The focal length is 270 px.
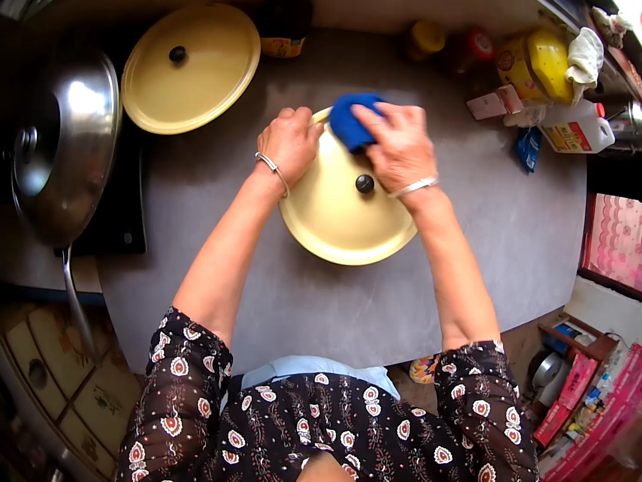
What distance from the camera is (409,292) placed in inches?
22.01

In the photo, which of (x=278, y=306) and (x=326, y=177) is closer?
(x=326, y=177)

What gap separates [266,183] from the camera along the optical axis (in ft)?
0.962

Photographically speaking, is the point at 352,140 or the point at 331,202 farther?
the point at 331,202

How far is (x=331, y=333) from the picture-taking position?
1.791ft

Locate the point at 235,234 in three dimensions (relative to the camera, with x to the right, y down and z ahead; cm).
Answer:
(-9.2, -0.6, 27.8)

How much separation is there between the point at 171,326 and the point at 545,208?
893 mm

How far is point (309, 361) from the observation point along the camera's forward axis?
454 millimetres

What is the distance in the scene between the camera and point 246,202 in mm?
288

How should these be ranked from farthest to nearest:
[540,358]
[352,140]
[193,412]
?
[540,358]
[352,140]
[193,412]

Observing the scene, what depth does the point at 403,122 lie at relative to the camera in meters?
0.284

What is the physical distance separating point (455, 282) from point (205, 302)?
0.280 meters

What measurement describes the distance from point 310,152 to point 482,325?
0.303 metres

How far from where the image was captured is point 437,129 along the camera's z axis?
506 millimetres

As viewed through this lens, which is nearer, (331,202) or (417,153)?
(417,153)

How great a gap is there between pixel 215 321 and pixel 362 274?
0.331 metres

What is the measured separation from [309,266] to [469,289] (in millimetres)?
304

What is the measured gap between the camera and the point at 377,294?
1.790 ft

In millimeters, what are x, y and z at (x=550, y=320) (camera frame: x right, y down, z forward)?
(2211, 795, 1778)

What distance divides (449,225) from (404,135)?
0.116m

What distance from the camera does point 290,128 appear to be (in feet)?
0.985

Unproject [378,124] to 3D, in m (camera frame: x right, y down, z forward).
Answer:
(0.066, -0.138, 0.288)

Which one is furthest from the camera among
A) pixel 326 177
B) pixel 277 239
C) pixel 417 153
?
pixel 277 239
